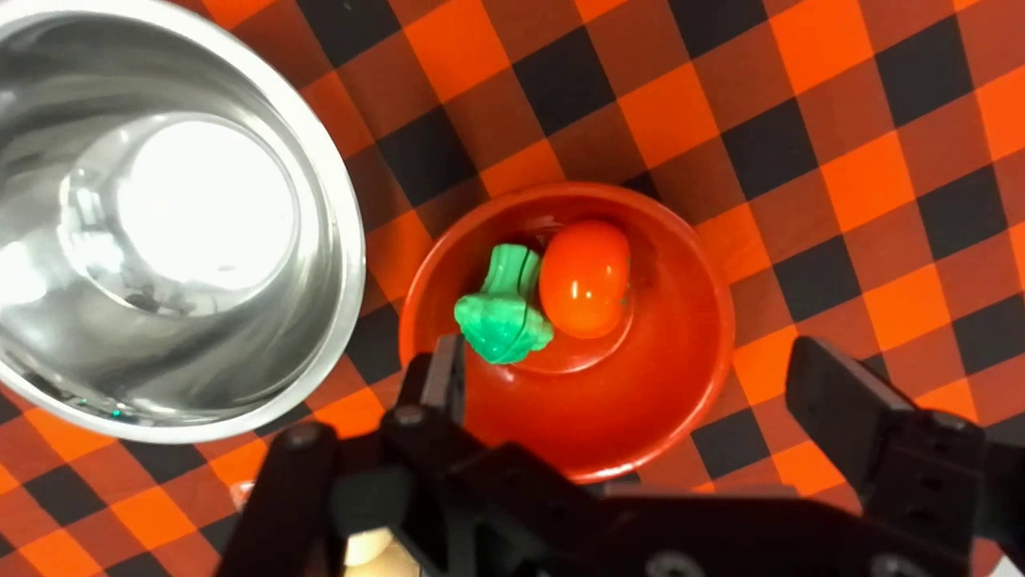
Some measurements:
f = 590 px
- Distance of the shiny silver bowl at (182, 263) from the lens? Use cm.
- approx. 31.6 cm
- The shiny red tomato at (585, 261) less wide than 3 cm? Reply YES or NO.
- NO
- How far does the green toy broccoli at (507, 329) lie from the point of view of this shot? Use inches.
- approx. 11.3 in
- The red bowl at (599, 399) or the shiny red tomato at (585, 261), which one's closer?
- the shiny red tomato
